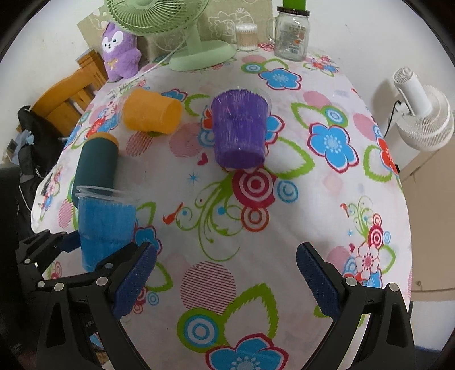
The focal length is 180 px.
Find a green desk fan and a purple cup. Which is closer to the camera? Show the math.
Green desk fan: at (201, 55), depth ≈ 31.3 cm
Purple cup: at (241, 112), depth ≈ 16.0 cm
Compare the depths: 16.0 < 31.3
Answer: purple cup
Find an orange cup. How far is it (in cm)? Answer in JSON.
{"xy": [146, 111], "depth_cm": 20.0}
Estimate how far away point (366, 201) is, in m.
0.167
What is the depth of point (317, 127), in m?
0.216
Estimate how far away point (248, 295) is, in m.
0.151
